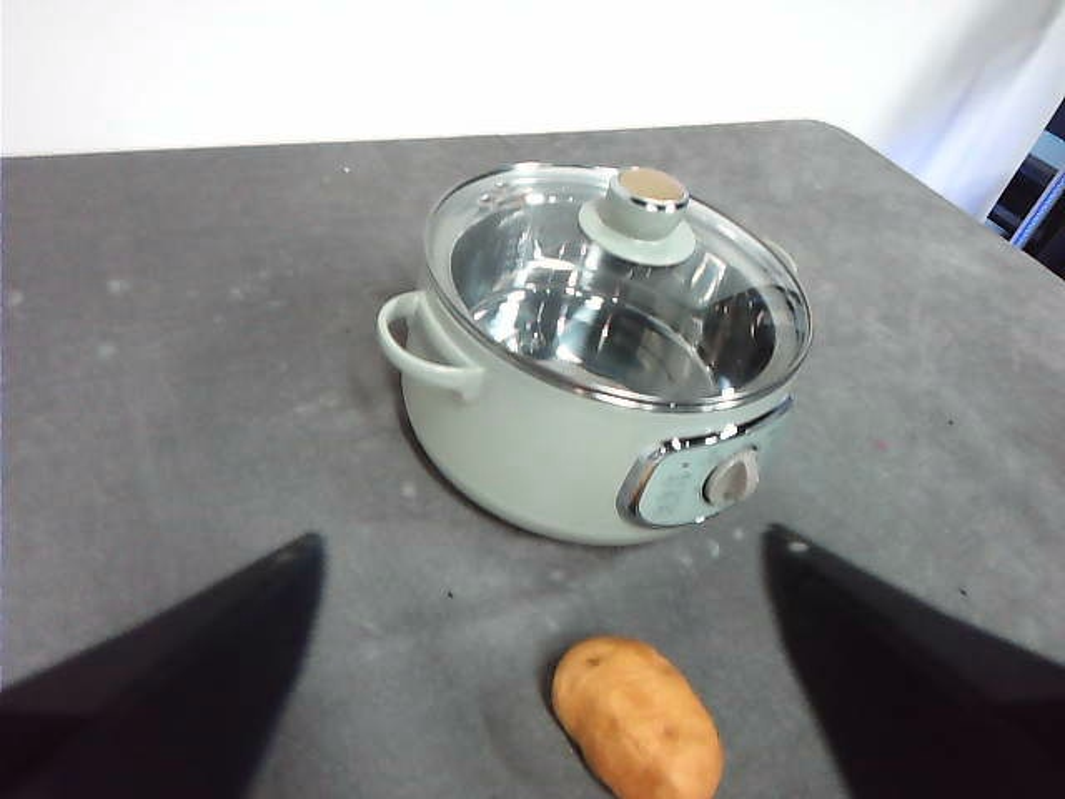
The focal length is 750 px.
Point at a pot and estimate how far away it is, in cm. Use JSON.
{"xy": [601, 357], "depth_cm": 56.9}
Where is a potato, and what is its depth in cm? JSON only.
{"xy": [641, 728], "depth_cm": 34.7}
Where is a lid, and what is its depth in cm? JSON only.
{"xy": [723, 320], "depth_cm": 53.2}
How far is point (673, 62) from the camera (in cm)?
92.2
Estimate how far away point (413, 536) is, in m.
0.454
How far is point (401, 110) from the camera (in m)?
0.793
